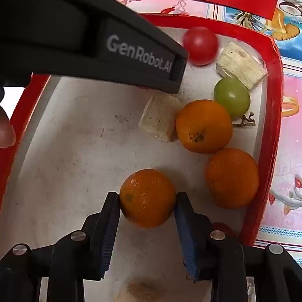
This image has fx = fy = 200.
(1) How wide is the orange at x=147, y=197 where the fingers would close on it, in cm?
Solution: About 3.3 centimetres, judging by the image.
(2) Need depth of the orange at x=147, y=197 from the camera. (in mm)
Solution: About 108 millimetres from the camera.
